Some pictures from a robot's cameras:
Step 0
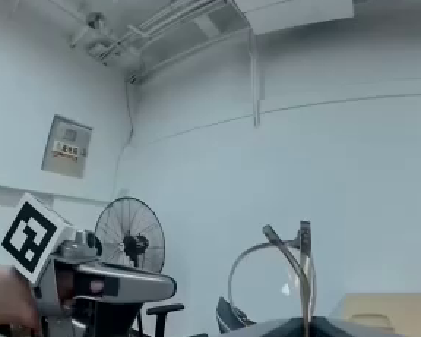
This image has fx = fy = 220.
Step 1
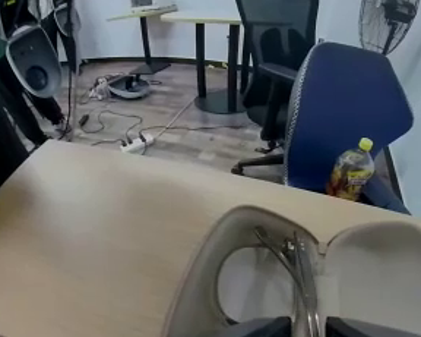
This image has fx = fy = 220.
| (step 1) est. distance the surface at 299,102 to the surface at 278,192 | 38cm |
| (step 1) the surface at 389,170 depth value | 123cm |
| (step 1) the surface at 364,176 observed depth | 46cm |
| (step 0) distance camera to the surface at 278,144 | 166cm |
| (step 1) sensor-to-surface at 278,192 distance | 19cm |
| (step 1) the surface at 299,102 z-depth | 49cm |
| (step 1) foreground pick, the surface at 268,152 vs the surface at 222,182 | the surface at 222,182 |
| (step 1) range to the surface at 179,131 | 175cm |
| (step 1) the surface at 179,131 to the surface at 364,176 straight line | 146cm |
